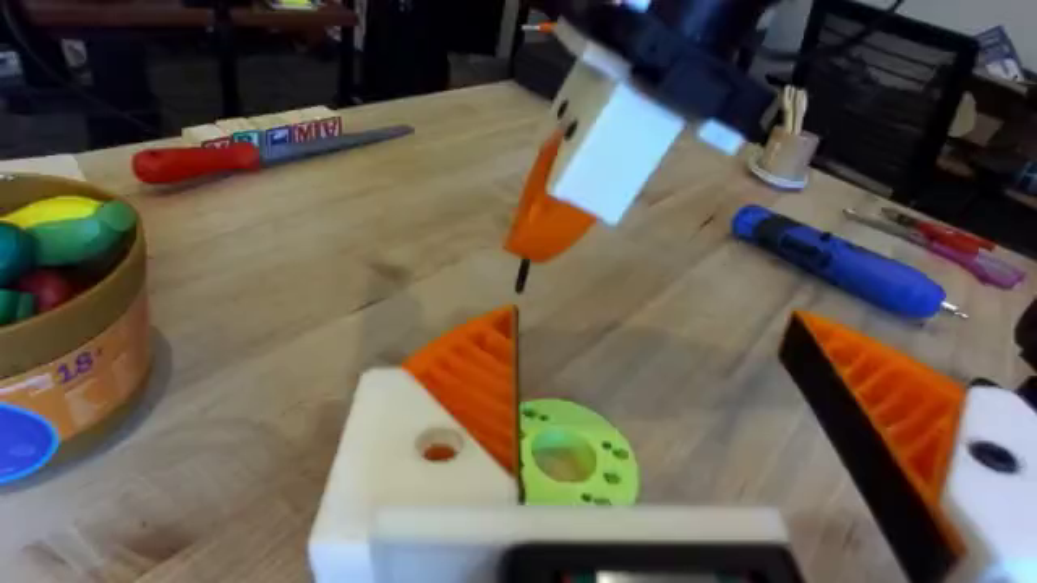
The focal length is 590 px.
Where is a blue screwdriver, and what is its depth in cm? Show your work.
Location: (866, 274)
Edges: (734, 215), (962, 317)
Size in the image = sqrt((962 - 734)^2 + (317 - 215)^2) = 250 px
Actual size: about 25.0 cm
Depth = focal length * actual size / size in the image = 590 * 25.0 / 250 = 59.0 cm
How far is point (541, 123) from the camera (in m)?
0.819
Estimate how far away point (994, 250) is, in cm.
77.1
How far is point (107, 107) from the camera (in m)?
1.332
